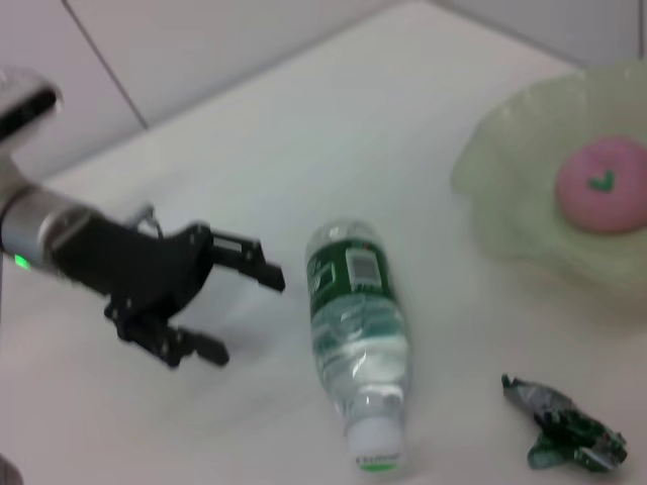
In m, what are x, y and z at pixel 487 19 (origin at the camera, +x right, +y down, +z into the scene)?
(0.175, -0.250, 0.687)

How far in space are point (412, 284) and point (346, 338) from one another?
103 millimetres

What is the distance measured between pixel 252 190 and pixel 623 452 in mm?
404

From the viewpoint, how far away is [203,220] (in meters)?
0.594

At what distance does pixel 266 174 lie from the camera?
0.619 meters

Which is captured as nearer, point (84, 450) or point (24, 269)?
point (84, 450)

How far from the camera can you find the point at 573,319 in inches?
15.07

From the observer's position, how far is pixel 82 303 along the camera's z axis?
56.0 cm

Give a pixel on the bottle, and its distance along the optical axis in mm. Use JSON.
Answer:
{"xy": [359, 338], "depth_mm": 360}

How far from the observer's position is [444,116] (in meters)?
0.590

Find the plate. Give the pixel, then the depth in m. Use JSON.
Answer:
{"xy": [505, 193], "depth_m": 0.442}

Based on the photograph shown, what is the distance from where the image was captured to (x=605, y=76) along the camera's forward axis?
46.7 centimetres

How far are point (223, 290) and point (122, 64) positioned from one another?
377 millimetres

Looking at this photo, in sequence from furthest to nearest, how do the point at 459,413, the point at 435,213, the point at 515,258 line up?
the point at 435,213
the point at 515,258
the point at 459,413

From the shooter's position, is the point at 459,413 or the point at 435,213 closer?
the point at 459,413

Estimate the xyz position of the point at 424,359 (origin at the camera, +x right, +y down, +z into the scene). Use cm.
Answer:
(6.1, 7.5, 39.7)

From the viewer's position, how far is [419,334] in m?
0.413

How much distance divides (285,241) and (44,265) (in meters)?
0.198

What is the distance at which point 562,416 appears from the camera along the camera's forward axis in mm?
319
